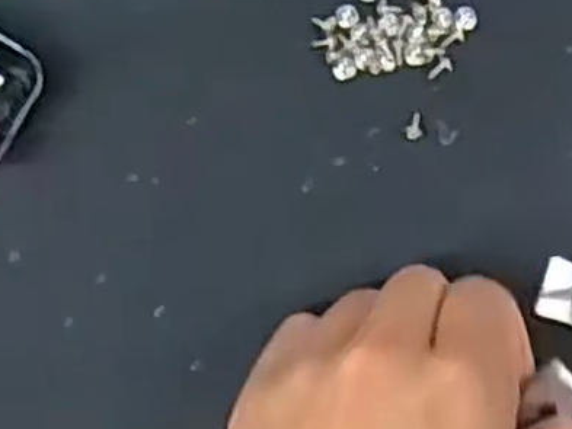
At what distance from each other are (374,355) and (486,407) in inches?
1.24

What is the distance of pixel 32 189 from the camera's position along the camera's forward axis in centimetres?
35.0

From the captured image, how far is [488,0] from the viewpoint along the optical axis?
338 mm

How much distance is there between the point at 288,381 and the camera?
0.282 metres

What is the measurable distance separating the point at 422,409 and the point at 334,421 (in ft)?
0.075

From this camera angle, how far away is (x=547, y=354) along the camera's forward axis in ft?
1.077

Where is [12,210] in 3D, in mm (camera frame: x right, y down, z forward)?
(-91, -2, 351)

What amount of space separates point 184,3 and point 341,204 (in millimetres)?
84

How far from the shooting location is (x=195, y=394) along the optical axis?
343mm

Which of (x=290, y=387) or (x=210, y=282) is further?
(x=210, y=282)

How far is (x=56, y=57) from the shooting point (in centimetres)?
34.6

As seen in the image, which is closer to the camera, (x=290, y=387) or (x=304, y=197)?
(x=290, y=387)

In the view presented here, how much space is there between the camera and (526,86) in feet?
1.104

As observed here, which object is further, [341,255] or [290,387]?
[341,255]

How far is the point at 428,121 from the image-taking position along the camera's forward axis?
338 mm

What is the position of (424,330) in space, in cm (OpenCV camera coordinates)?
(3.8, 3.2, 28.1)

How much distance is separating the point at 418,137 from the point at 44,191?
126 mm

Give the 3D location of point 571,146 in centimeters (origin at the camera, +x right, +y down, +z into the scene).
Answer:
(9.3, -2.2, 33.3)

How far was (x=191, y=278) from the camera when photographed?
345 millimetres

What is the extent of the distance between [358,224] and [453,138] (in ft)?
0.138

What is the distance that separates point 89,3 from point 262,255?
10.2 centimetres
